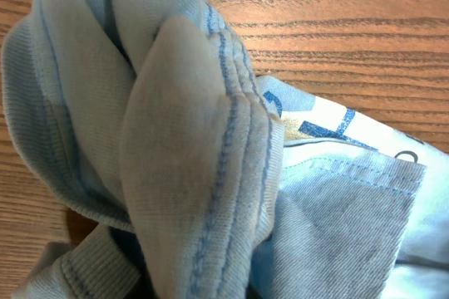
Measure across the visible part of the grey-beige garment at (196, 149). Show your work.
Real size ≈ 24.4 cm
Edges: (17, 149), (435, 149)
Apparent size = 435 − 17 = 418 px
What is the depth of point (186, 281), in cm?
6.8
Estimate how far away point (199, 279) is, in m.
0.07
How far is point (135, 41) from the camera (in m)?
0.11
